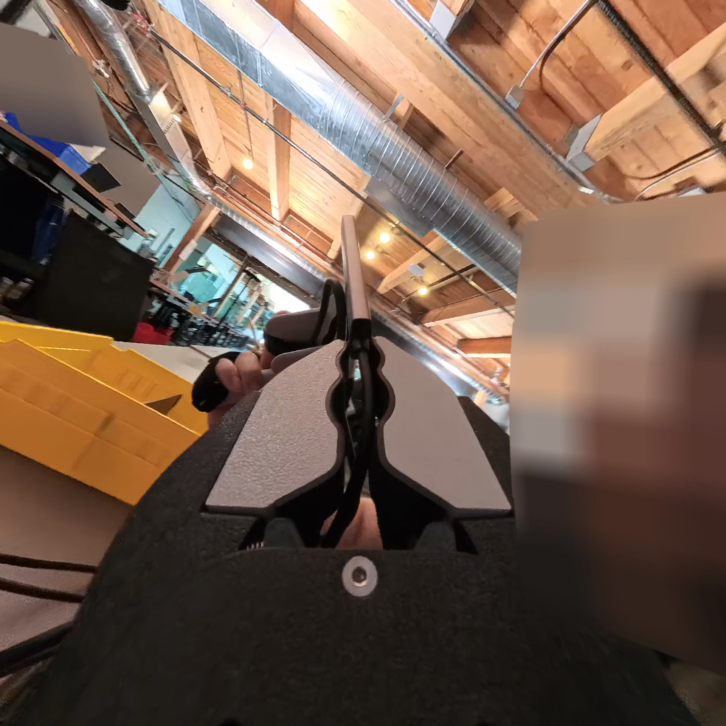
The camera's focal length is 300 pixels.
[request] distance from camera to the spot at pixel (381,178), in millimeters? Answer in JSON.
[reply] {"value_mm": 2500}
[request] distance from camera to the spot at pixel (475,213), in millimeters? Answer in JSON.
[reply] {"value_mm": 2479}
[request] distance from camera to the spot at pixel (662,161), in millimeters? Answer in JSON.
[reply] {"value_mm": 2133}
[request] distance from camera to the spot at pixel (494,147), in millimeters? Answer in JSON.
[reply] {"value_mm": 2096}
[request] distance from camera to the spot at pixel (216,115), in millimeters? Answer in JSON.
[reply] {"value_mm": 4455}
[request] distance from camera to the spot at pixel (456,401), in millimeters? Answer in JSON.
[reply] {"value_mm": 92}
